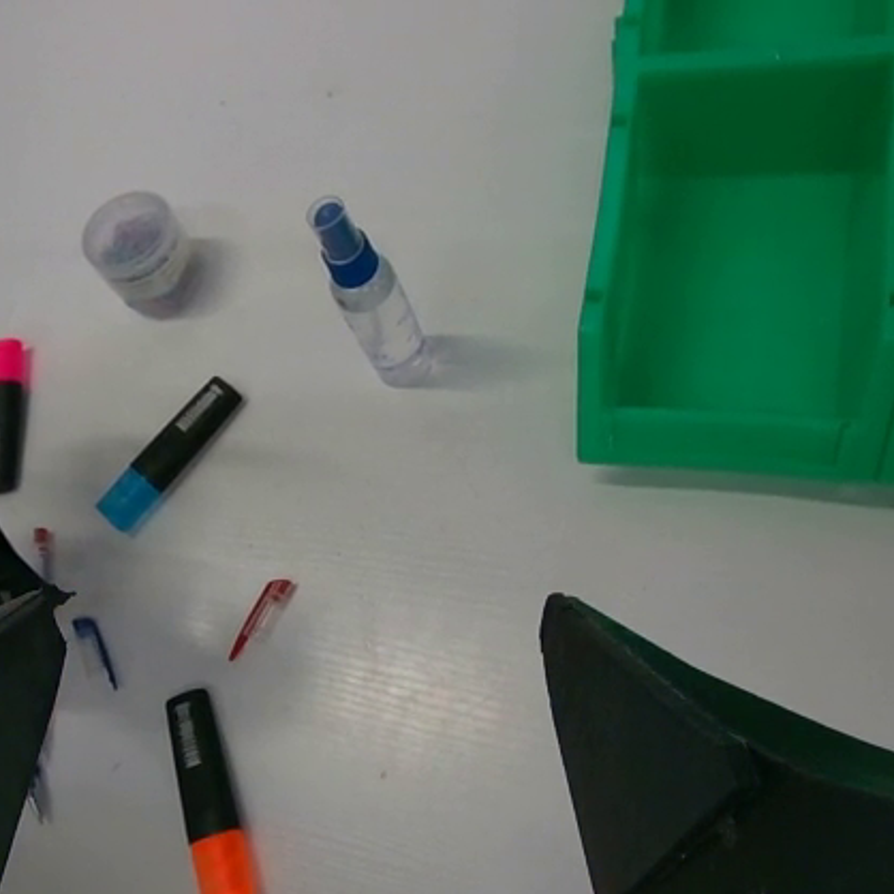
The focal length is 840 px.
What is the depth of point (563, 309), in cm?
44.3
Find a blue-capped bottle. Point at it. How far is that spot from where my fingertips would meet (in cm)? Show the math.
Where the fingertips would meet: at (297, 615), depth: about 14.9 cm
Blue-capped bottle: at (366, 289), depth: about 38.1 cm
Ahead = object depth - fingertip depth = 38.1 - 14.9 = 23.2 cm
Right of the fingertips: about 2.2 cm
Down from the fingertips: about -11.8 cm
Total distance = sqrt(ahead^2 + right^2 + down^2) = sqrt(23.2^2 + 2.2^2 + (-11.8)^2) = 26.1 cm
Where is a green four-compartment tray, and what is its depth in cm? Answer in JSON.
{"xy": [790, 319], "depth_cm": 39.7}
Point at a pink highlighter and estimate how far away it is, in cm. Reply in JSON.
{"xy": [5, 362], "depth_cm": 54.6}
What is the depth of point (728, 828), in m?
0.079
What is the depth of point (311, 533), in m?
0.448
